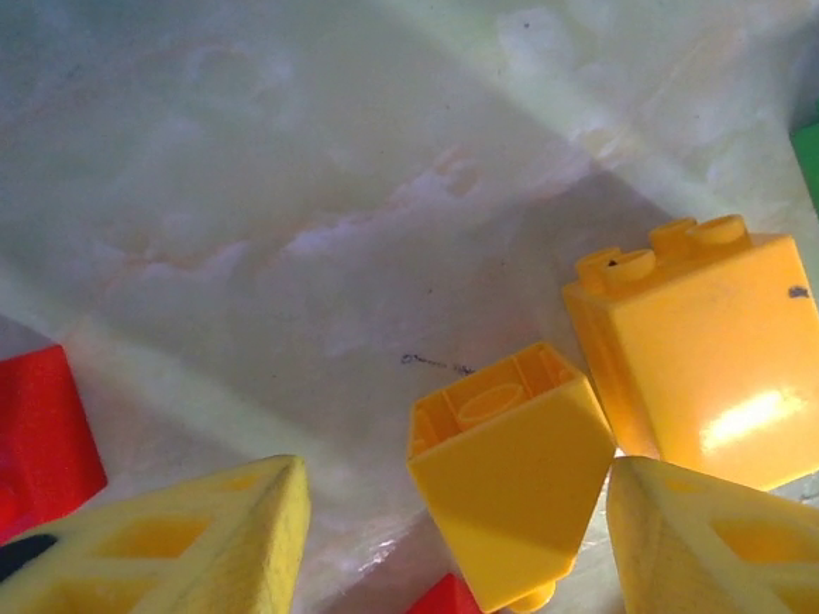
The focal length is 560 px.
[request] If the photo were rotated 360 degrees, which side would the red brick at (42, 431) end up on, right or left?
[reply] left
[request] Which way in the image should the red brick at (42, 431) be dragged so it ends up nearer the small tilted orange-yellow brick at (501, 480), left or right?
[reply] right
